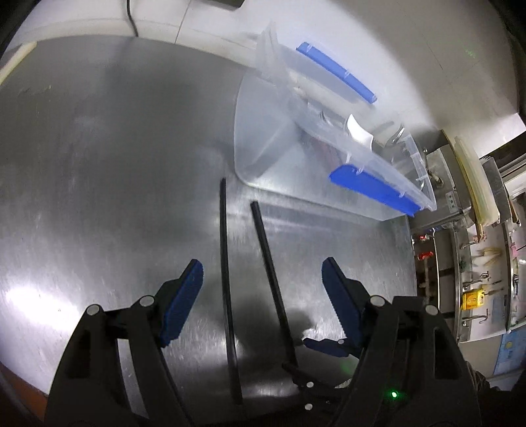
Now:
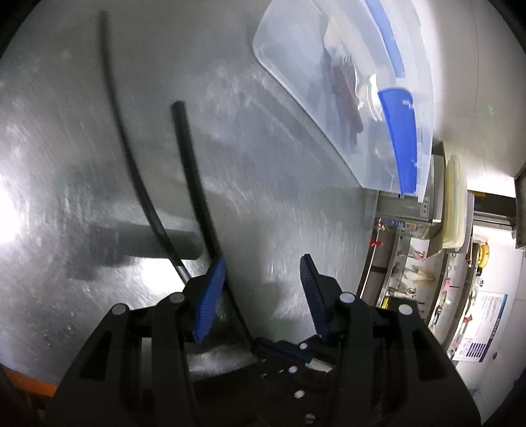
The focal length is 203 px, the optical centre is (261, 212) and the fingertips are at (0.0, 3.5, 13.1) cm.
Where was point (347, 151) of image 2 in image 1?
[348, 206]
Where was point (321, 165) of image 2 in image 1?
[329, 230]
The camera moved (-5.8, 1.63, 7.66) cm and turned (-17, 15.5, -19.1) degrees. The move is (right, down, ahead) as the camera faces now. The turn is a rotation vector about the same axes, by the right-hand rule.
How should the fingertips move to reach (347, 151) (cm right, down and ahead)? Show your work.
In image 1: (348, 206)
Lens distortion: large, but it has little effect on this depth
Without the rotation = (348, 206) rotated by (17, -15.5, 19.1) degrees = (298, 166)
Disparity in x = 298 − 347 = -49 px
Pixels from centre = 298 − 261 = 37 px
Depth = (focal length × move right − pixels from centre × move ahead) / disparity = (203 × (-5.8) − 37 × 7.66) / (-49) = (-1177.4 − 283.42) / (-49) = -1460.82 / (-49) = 29.8 cm
Right of the camera ≈ 14.0 cm
Down from the camera ≈ -9.8 cm
From the fingertips = (right, down, depth) − fingertips = (14.0, -9.8, 29.8) − (0.0, 3.5, 13.1) = (14.0, -13.3, 16.7) cm
Between the fingers? no
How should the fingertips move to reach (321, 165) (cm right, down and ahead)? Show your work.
In image 1: (329, 230)
Lens distortion: small
Without the rotation = (329, 230) rotated by (17, -15.5, 19.1) degrees = (273, 182)
Disparity in x = 273 − 321 = -48 px
Pixels from centre = 273 − 261 = 12 px
Depth = (focal length × move right − pixels from centre × move ahead) / disparity = (203 × (-5.8) − 12 × 7.66) / (-48) = (-1177.4 − 91.92) / (-48) = -1269.32 / (-48) = 26.4 cm
Right of the camera ≈ 8.3 cm
Down from the camera ≈ -6.4 cm
From the fingertips = (right, down, depth) − fingertips = (8.3, -6.4, 26.4) − (0.0, 3.5, 13.1) = (8.3, -9.9, 13.3) cm
Between the fingers? no
